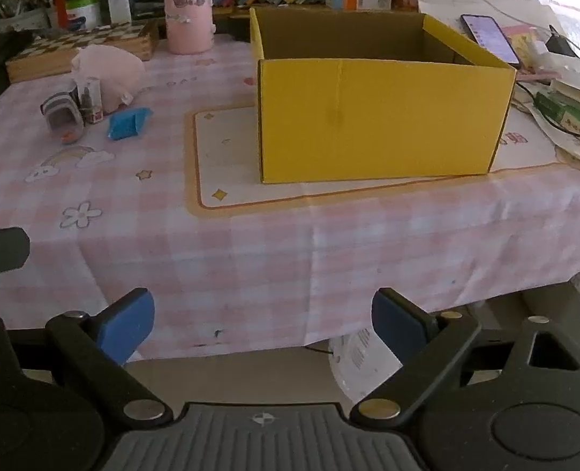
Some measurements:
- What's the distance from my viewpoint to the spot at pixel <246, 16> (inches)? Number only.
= 26
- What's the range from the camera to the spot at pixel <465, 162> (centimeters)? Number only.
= 37
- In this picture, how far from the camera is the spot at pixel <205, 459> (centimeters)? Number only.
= 5
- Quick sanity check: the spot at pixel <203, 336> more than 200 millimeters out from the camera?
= yes
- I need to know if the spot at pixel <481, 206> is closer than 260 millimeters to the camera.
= no
